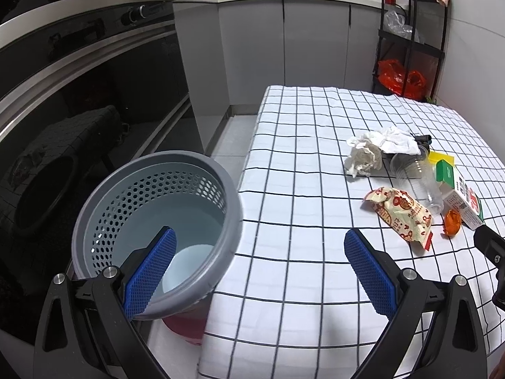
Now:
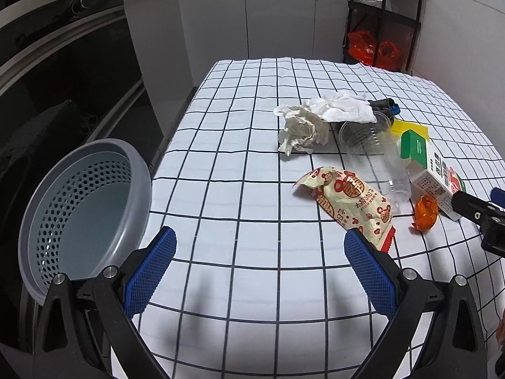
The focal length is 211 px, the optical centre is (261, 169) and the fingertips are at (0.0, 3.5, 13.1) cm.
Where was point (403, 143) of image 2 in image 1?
[438, 170]
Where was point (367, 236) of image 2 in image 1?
[415, 237]
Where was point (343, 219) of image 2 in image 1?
[397, 226]
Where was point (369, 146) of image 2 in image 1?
[411, 172]
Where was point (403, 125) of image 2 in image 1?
[435, 155]
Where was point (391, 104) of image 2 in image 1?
[429, 139]
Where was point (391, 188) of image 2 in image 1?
[430, 203]
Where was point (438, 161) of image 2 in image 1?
[461, 183]
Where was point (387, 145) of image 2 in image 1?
[426, 172]
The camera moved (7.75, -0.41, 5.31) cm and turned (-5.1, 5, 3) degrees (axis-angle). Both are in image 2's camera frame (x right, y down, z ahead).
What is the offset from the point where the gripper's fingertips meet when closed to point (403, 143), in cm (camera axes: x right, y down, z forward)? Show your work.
In image 1: (438, 170)
Lens distortion: too large to triangulate
Depth ≈ 18.7 cm
Right of the camera ≈ 15.3 cm
Down from the camera ≈ -2.8 cm
From the fingertips = (right, down, depth) − fingertips = (15.3, -2.8, 18.7) − (0.0, 3.5, 13.1) = (15.3, -6.3, 5.6) cm
If I closed now, would that point be between the fingertips? no
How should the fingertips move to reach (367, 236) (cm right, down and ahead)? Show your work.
In image 1: (415, 237)
Lens distortion: too large to triangulate
Depth ≈ 15.4 cm
Right of the camera ≈ 8.9 cm
Down from the camera ≈ 5.6 cm
From the fingertips = (right, down, depth) − fingertips = (8.9, 5.6, 15.4) − (0.0, 3.5, 13.1) = (8.9, 2.1, 2.3) cm
If I closed now, would that point be between the fingertips? no
